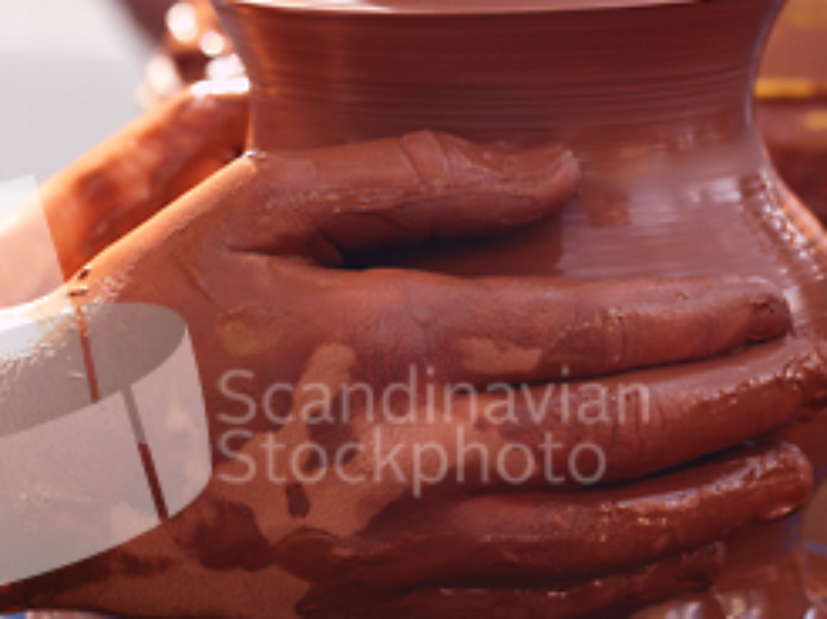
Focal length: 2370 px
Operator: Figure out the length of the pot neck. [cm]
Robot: The overall length of the pot neck works out to 11.5 cm.
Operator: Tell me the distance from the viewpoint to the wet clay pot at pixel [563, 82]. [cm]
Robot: The camera depth at the wet clay pot at pixel [563, 82] is 54.1 cm.
